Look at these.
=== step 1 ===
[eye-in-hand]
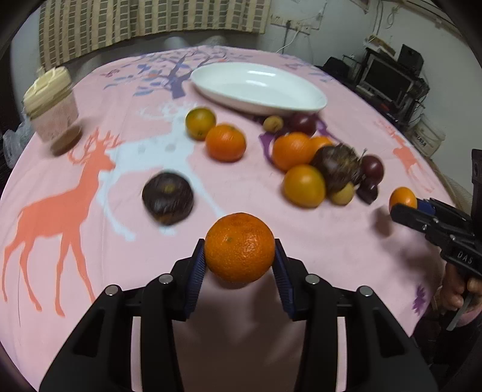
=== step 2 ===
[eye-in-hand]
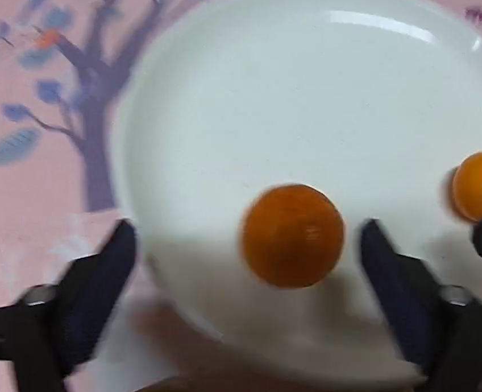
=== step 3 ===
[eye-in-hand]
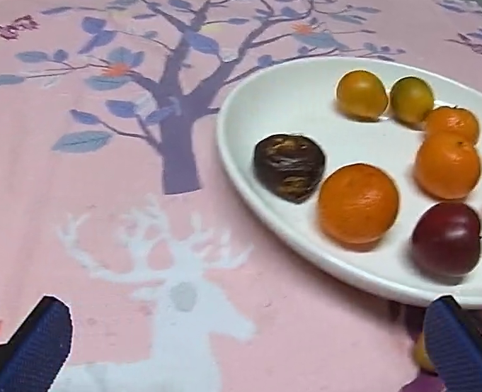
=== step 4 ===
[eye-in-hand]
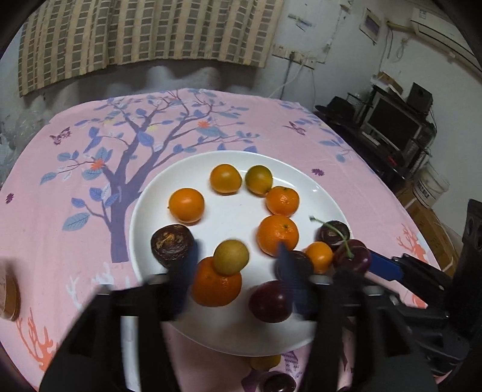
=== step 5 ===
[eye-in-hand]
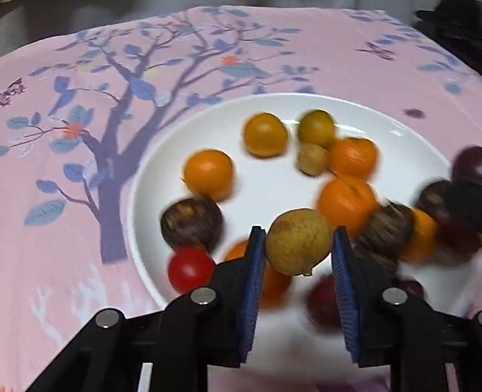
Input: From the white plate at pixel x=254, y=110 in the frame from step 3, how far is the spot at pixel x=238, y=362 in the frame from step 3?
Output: 178 mm.
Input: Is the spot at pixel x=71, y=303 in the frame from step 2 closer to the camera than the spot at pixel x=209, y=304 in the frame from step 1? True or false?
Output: True.
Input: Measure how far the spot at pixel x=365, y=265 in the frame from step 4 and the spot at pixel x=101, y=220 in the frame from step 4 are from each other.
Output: 294 mm.
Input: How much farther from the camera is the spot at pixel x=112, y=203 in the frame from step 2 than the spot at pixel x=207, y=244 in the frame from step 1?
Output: 80 mm.
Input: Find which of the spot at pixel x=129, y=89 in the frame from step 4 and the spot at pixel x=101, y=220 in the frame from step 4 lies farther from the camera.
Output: The spot at pixel x=129, y=89 in the frame from step 4.
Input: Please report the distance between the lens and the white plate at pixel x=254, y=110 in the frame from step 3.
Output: 301 mm.
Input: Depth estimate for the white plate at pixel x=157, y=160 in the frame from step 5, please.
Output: 243 mm.
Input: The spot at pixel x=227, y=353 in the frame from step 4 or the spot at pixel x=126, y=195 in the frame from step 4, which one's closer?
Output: The spot at pixel x=227, y=353 in the frame from step 4.
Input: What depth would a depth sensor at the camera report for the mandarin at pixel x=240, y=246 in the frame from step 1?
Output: 99 mm.
